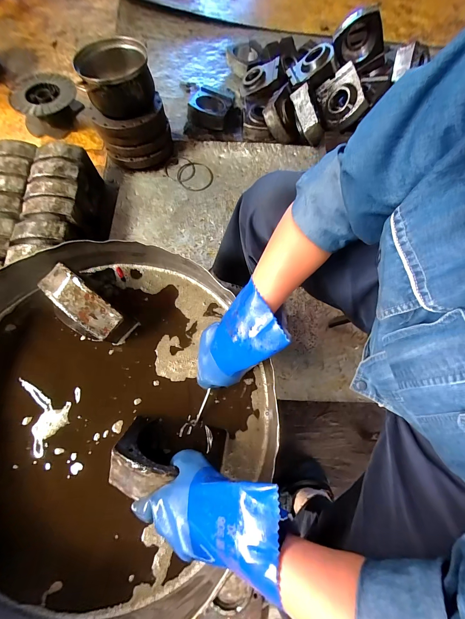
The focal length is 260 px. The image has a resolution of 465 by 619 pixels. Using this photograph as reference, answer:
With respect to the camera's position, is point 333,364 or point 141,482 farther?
point 333,364

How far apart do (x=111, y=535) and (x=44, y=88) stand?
1.559 m

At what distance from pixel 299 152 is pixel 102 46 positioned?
73.7 cm

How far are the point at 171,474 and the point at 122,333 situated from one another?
27.6 cm

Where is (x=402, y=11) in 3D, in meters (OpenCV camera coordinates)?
(0.733, -1.288, 1.135)

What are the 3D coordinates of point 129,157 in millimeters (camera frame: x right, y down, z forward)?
(-378, -555, 960)

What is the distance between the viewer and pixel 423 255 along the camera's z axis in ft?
0.721

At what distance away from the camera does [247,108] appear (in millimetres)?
1084

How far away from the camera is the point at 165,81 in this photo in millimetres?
1207

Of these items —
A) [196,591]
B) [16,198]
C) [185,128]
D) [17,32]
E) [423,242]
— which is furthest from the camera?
[17,32]

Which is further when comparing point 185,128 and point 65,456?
point 185,128

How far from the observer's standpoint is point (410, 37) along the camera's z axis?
4.110 ft

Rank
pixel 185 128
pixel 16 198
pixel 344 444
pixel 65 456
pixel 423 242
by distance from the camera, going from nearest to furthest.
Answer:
1. pixel 423 242
2. pixel 65 456
3. pixel 344 444
4. pixel 16 198
5. pixel 185 128

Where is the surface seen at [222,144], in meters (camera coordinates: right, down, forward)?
(-0.039, -0.644, 1.029)

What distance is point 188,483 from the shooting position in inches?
12.91

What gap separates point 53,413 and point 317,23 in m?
2.162

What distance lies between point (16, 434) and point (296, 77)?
1.475 meters

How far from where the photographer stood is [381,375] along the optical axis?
0.348 meters

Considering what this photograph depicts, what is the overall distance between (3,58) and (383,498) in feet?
7.561

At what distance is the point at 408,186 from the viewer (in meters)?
0.226

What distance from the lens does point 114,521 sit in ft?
1.363

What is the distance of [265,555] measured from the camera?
25.5 cm

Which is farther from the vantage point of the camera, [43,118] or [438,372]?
[43,118]
